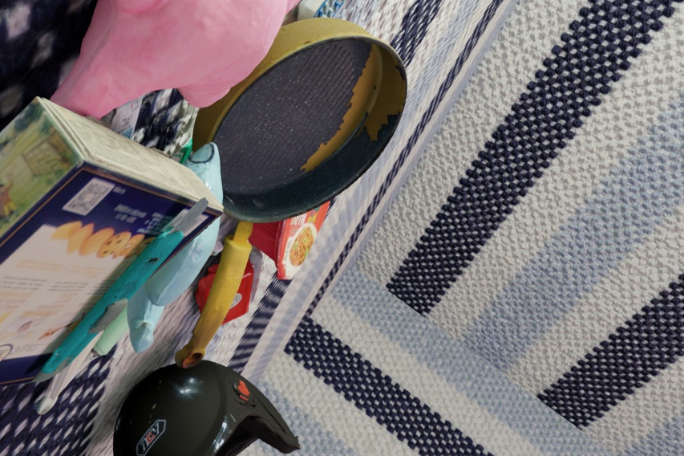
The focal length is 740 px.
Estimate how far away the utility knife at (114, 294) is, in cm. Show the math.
Edges: (204, 197), (45, 380)
True size across the line of sight ≈ 14.7 cm
Size in pixels = √((204 - 45)² + (380 - 197)²) = 242 px
Depth = focal length · true size / size in pixels = 740 · 14.7 / 242 = 45.0 cm
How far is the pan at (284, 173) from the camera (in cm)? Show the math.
Edges: (407, 89), (176, 353)
True size across the line of sight ≈ 31.3 cm
Size in pixels = √((407 - 176)² + (353 - 89)²) = 351 px
Depth = focal length · true size / size in pixels = 740 · 31.3 / 351 = 66.0 cm
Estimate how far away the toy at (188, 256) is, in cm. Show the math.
Edges: (216, 145), (136, 352)
True size across the line of sight ≈ 16.8 cm
Size in pixels = √((216 - 136)² + (352 - 145)²) = 222 px
Depth = focal length · true size / size in pixels = 740 · 16.8 / 222 = 56.0 cm
